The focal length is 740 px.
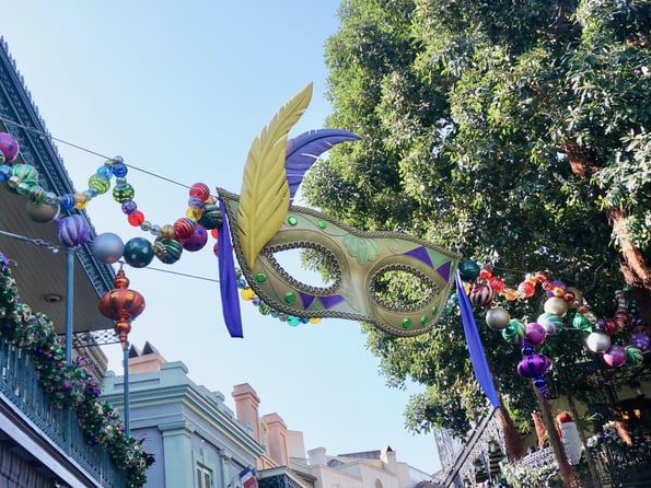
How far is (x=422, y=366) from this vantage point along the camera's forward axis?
15.9 metres

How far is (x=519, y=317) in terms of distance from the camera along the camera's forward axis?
13.7m

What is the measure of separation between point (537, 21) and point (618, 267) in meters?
4.39

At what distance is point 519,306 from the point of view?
13.5 meters

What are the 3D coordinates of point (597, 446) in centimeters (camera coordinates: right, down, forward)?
(637, 475, 1750)

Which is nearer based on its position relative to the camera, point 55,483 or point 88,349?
point 55,483

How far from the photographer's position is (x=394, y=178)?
1599 centimetres

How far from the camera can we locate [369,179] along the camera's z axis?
52.2ft

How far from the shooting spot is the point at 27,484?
7464mm

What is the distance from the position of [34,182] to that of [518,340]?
629cm

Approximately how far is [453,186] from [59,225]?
24.2 feet

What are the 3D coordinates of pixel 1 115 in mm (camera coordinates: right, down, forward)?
(-3707, -1472, 8415)

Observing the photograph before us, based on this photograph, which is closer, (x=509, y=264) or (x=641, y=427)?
(x=509, y=264)

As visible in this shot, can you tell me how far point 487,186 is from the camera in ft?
41.7

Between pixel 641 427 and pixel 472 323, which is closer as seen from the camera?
pixel 472 323

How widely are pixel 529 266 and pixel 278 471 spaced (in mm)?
13238

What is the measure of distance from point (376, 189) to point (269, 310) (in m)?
7.55

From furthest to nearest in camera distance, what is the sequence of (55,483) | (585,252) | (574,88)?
1. (585,252)
2. (574,88)
3. (55,483)

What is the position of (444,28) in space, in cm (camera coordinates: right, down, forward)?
(217, -391, 1353)

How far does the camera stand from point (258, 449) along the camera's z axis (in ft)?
76.3

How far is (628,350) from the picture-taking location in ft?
34.3

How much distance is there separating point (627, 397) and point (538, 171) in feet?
37.9

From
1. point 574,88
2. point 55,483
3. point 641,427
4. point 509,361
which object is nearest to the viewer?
point 55,483
